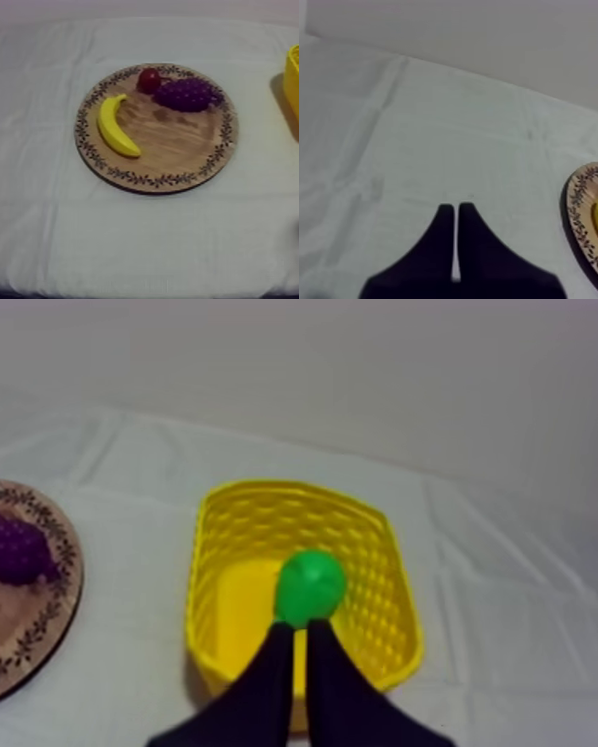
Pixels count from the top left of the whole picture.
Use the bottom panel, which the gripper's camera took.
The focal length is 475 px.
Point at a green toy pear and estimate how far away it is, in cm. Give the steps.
Pixel: (311, 585)
Edge pixels: (276, 587), (344, 590)
Size in the image = √((344 − 276)² + (590 − 587)²) = 68 px
Real size ≈ 6.3 cm
Distance from the camera = focal length × real size ÷ size in the image = 475 × 6.3 ÷ 68 = 44.0 cm
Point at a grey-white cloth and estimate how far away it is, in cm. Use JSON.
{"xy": [128, 457], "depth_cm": 56.3}
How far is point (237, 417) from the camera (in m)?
0.652
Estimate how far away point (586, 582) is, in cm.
61.4
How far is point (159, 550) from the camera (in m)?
0.473
